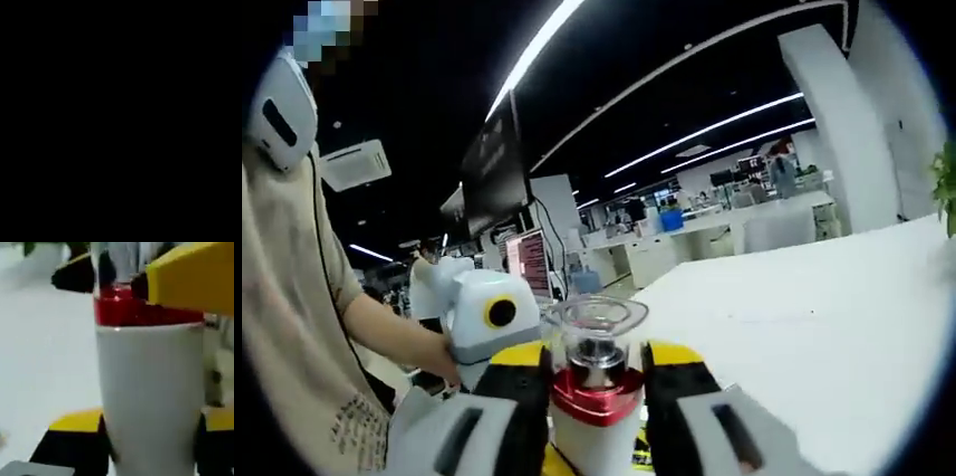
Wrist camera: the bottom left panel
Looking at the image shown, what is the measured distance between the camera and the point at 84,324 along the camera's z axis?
1.883 feet

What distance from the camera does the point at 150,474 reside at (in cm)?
9.3

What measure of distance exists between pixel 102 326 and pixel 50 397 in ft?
1.04

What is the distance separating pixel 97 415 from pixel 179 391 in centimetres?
4.0

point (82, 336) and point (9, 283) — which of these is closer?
point (82, 336)

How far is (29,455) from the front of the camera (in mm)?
280

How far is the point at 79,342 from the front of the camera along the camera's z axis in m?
0.51

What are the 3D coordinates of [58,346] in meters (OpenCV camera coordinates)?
(-0.121, -0.022, 0.486)

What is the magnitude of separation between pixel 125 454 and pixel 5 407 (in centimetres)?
30.5

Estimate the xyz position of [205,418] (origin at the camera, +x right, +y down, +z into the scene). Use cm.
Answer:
(3.6, 2.7, 9.5)

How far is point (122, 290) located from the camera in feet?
0.24

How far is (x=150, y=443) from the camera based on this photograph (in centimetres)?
8.7

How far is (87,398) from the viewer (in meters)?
0.38

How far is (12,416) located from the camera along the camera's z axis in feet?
1.07

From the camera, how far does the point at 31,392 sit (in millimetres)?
373

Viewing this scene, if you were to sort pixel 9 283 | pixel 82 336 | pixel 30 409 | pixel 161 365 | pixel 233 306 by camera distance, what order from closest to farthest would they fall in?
pixel 233 306
pixel 161 365
pixel 30 409
pixel 82 336
pixel 9 283

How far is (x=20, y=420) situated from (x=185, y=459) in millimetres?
291

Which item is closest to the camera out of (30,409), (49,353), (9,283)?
(30,409)

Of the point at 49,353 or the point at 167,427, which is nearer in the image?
the point at 167,427

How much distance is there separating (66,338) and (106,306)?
1.485 feet

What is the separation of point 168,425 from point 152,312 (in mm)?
41

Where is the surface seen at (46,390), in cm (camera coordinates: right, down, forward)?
(-11.6, 5.5, 38.2)
